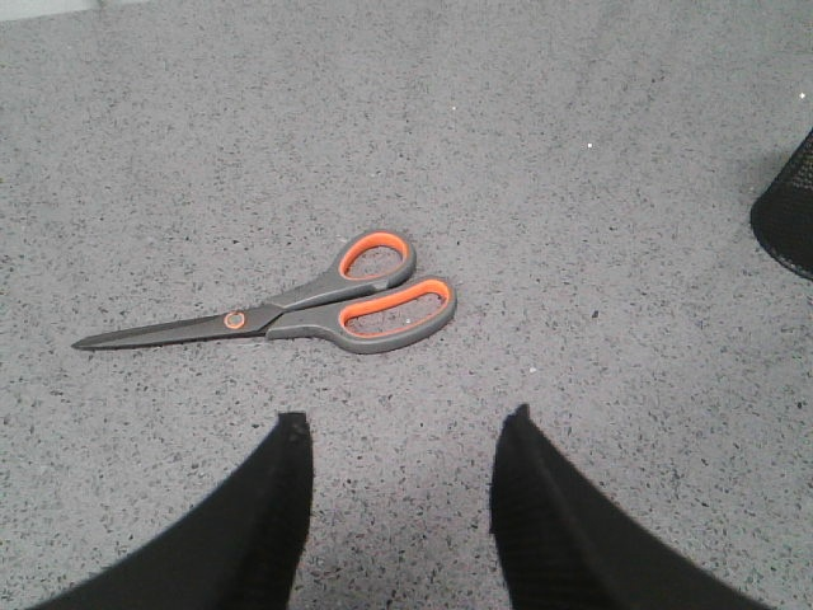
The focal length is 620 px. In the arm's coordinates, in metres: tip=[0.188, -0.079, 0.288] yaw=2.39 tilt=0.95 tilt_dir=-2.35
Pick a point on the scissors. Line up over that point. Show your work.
Scissors: at (320, 308)
Going straight down, the gripper lands at: (370, 598)
Offset right in the image ≈ -0.034 m
Offset up in the image ≈ 0.137 m
Image right, in the arm's axes = (cos(yaw), sin(yaw)) = (cos(2.39), sin(2.39)) = (-0.731, 0.683)
Image up, in the arm's axes = (-sin(yaw), cos(yaw)) = (-0.683, -0.731)
Move = offset right × image right + offset up × image up = -0.034 × (-0.731, 0.683) + 0.137 × (-0.683, -0.731) = (-0.069, -0.123) m
Target = tip + move = (0.188, -0.079) + (-0.069, -0.123) = (0.119, -0.202) m
Distance to move = √((-0.069)² + (-0.123)²) = 0.141 m
Lined up before moving (within 0.02 m)? 0.141 ≥ 0.02, so no
